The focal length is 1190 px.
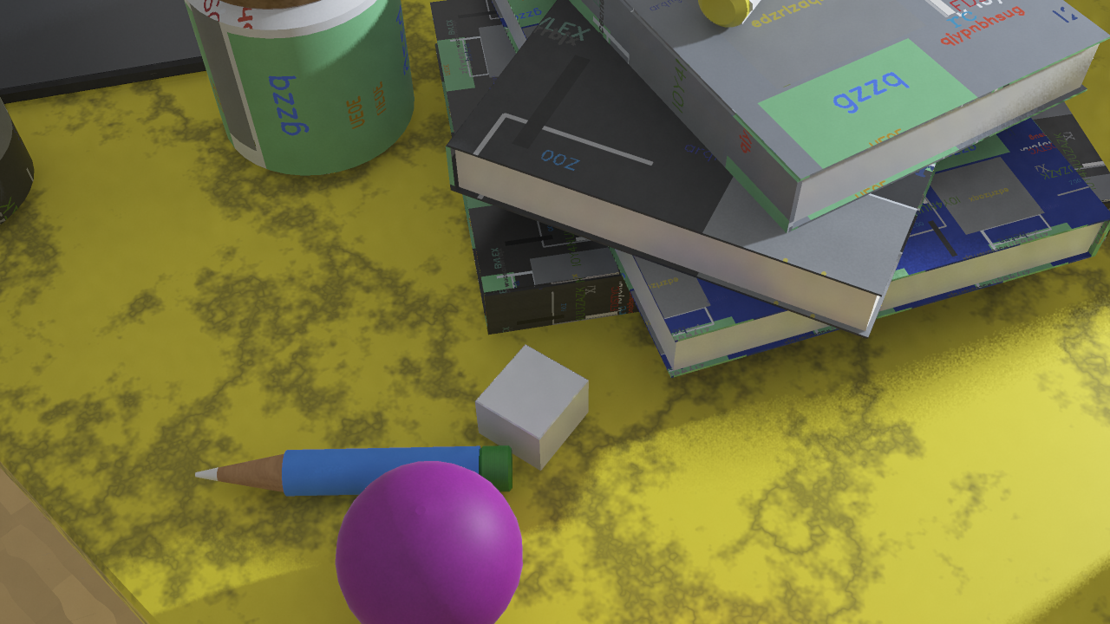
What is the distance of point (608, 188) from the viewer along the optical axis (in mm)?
400

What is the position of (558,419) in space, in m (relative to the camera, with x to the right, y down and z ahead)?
(0.001, 0.036, 0.403)

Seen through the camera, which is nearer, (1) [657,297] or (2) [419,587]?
(2) [419,587]

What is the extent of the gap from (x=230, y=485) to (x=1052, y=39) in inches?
12.60

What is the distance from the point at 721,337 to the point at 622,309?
60 millimetres

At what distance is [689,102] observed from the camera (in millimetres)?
408

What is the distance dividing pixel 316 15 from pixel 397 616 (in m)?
0.221

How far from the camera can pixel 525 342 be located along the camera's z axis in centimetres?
44.7

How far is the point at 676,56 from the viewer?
1.327ft

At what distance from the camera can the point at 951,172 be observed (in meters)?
0.435

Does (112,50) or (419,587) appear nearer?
(419,587)

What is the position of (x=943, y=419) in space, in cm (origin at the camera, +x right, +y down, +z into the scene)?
(13.8, 3.8, 42.5)

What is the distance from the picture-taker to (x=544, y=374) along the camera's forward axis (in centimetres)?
41.3

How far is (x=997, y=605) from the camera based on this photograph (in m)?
0.382

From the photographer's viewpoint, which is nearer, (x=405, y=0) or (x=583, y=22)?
(x=583, y=22)

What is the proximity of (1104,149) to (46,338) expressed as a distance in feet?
1.429

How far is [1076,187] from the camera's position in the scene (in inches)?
16.90
